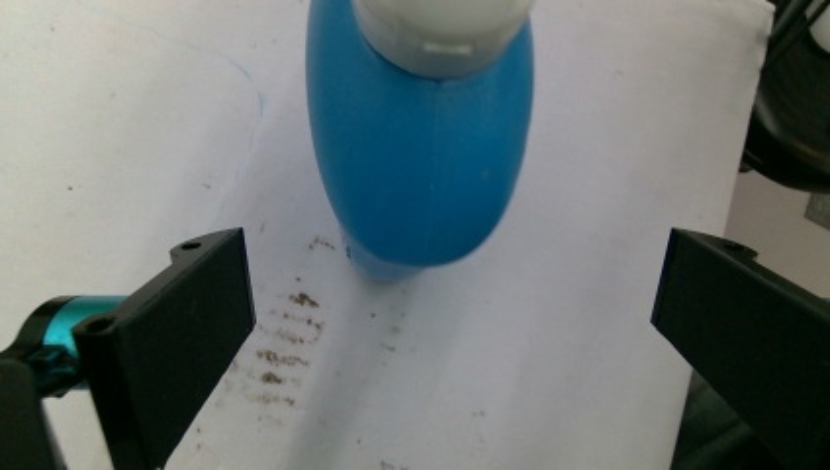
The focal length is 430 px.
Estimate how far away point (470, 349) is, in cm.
24.7
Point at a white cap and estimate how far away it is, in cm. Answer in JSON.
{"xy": [441, 38], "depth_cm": 6.8}
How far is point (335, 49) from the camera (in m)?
0.086
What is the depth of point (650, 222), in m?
0.271
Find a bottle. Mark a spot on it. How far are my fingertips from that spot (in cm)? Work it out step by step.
Where the fingertips would meet: pixel (451, 263), depth ≈ 11.4 cm
Bottle: pixel (419, 63), depth ≈ 7.5 cm
Forward = object depth - fingertip depth = 7.5 - 11.4 = -3.9 cm
Right of the fingertips ≈ -0.9 cm
Down from the fingertips ≈ -3.8 cm
Distance = sqrt(forward^2 + right^2 + down^2) = sqrt((-3.9)^2 + (-0.9)^2 + (-3.8)^2) = 5.5 cm
